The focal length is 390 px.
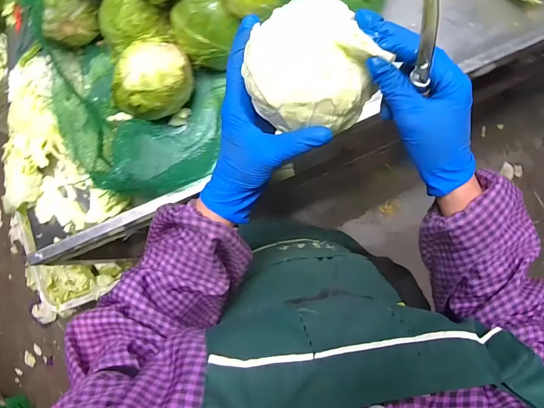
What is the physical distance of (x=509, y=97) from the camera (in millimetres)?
1317

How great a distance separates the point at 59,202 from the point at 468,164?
27.55 inches

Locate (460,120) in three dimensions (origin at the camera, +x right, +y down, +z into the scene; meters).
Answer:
(0.146, -0.062, 0.269)

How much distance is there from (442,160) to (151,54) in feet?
1.499

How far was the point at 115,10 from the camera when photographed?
0.556 meters

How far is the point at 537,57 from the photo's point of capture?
0.963 m

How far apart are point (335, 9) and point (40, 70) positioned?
2.320 ft

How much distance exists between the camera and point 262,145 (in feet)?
1.100

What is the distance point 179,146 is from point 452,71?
0.471 metres

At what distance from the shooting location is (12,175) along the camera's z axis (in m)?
0.650

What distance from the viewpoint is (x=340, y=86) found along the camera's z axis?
0.289 m

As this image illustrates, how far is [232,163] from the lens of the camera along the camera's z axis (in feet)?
1.158

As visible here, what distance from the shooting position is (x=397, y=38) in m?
0.269

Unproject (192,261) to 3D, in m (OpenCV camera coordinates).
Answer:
(-0.079, 0.058, 0.378)

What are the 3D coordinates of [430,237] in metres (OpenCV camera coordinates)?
(0.140, 0.034, 0.327)

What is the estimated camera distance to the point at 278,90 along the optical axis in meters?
0.299
